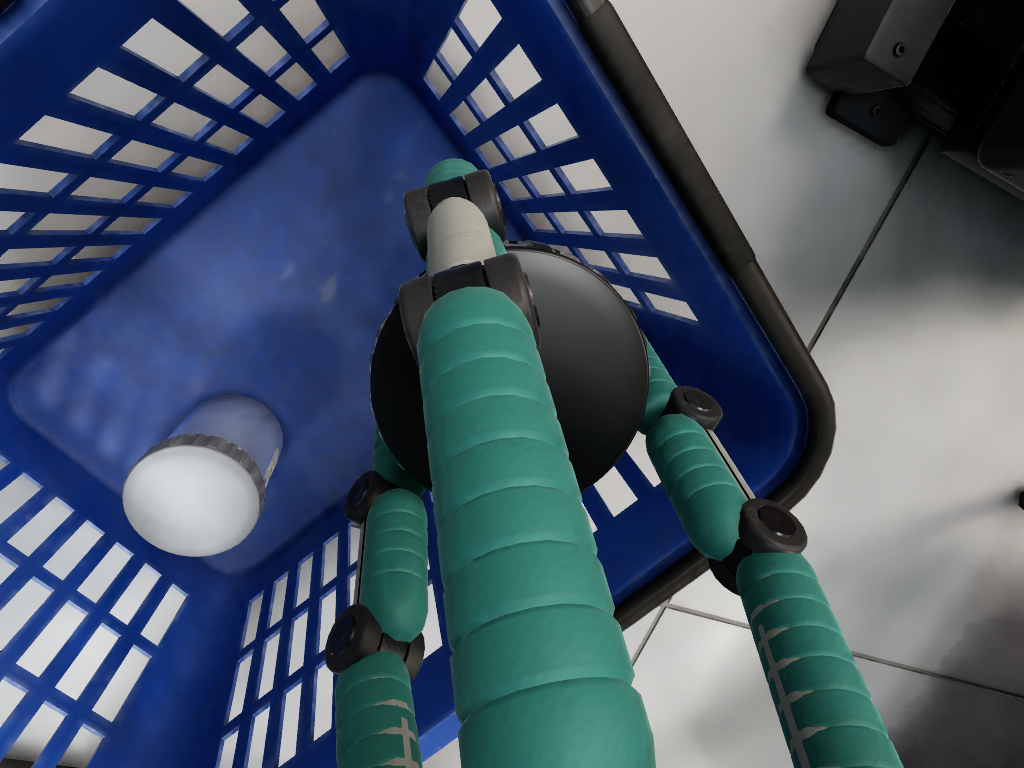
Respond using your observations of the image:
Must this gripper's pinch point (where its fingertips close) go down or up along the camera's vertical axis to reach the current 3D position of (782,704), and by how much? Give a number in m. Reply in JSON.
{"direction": "down", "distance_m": 0.068}

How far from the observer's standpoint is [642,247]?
25.4 centimetres

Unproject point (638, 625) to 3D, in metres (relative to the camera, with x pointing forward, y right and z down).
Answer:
(0.567, 0.119, 0.227)

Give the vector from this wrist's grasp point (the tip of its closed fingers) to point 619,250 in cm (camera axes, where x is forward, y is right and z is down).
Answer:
(10.4, 5.4, -5.0)

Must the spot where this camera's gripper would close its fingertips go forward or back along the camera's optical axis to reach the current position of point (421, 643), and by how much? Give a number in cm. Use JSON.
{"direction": "back", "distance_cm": 3.7}

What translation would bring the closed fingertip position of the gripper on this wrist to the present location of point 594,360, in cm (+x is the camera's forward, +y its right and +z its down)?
(-2.4, 2.4, 0.6)

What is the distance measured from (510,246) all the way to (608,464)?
0.06m

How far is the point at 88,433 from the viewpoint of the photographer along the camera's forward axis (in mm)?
422

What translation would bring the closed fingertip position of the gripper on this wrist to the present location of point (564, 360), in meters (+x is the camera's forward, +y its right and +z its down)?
(-0.025, 0.017, 0.006)

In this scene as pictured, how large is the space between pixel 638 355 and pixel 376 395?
66 mm

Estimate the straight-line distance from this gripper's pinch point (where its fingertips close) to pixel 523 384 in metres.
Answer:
0.11

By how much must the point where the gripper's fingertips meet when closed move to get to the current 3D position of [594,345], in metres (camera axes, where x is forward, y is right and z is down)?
(-0.026, 0.024, 0.002)

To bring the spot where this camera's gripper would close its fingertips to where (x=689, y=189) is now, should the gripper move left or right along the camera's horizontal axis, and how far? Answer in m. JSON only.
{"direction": "right", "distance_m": 0.061}

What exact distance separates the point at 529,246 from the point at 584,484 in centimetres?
6.5

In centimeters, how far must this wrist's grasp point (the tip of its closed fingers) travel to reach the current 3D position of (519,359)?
10.4

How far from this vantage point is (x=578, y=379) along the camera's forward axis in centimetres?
15.2

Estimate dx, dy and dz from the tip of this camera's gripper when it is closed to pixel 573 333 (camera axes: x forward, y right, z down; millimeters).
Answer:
(-27, 19, 0)

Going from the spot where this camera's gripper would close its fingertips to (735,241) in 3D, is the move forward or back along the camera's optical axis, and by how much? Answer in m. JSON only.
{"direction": "forward", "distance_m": 0.028}

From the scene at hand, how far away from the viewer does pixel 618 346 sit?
0.15 metres

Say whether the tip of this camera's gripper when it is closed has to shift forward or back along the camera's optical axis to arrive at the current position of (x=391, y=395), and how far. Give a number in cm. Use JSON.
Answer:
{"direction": "back", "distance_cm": 2.6}
